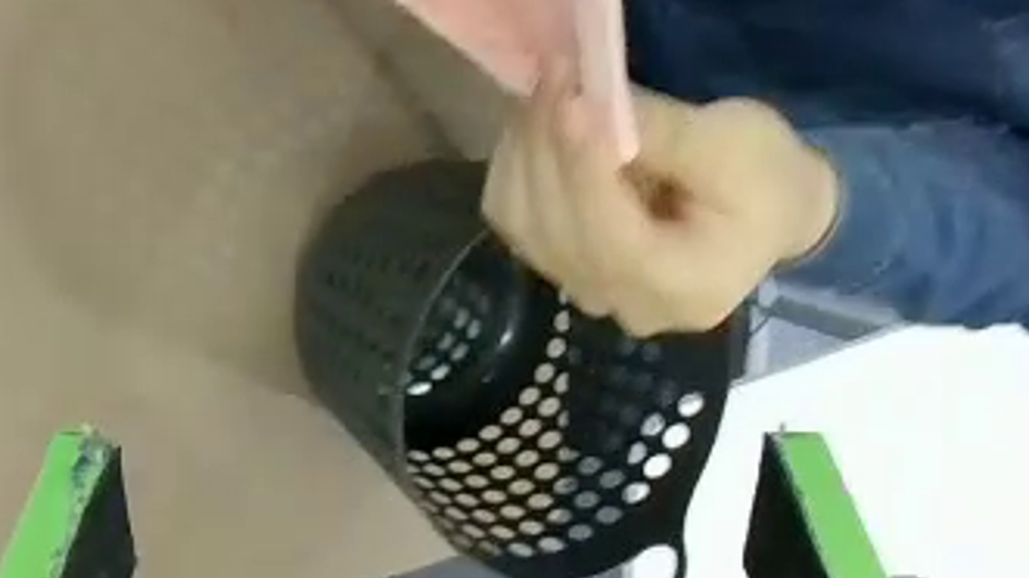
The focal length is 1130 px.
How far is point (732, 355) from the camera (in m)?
0.681
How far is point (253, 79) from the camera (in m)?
0.699
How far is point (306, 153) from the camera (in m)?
0.724
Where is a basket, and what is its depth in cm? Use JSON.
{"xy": [474, 380], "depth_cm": 80.5}
